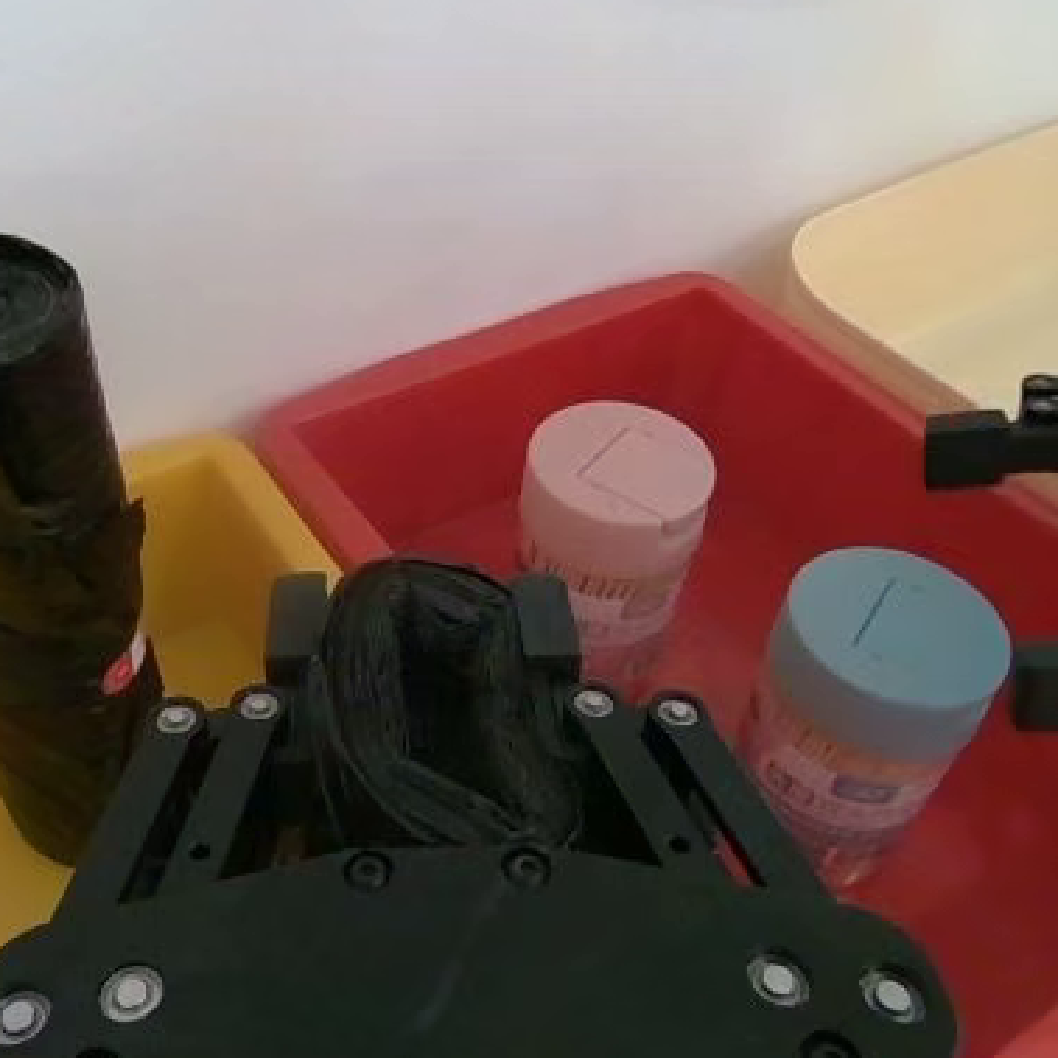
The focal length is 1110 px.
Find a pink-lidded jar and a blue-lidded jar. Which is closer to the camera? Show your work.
Pink-lidded jar: pixel (614, 505), depth: about 28.9 cm
Blue-lidded jar: pixel (883, 689), depth: about 24.4 cm
Compare the depths: 24.4 < 28.9
Closer: blue-lidded jar
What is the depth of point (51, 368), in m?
0.189
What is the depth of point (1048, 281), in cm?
53.5
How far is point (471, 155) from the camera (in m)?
0.319
